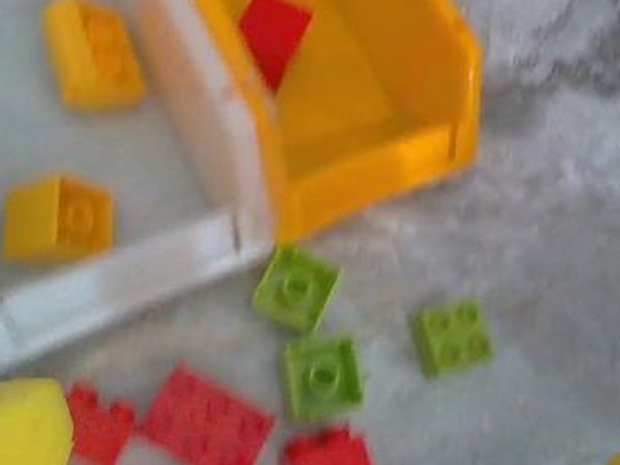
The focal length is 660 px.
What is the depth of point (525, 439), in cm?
32.8
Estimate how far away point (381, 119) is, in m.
0.373
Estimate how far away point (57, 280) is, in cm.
24.3
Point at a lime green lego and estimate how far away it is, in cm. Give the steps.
Location: (298, 286)
Edge pixels: (279, 323), (313, 256)
Apparent size = sqrt((313 - 279)**2 + (323 - 256)**2) = 75 px
True size ~ 3.4 cm
Distance from the camera = focal length * true size / apparent size = 660 * 3.4 / 75 = 29.9 cm
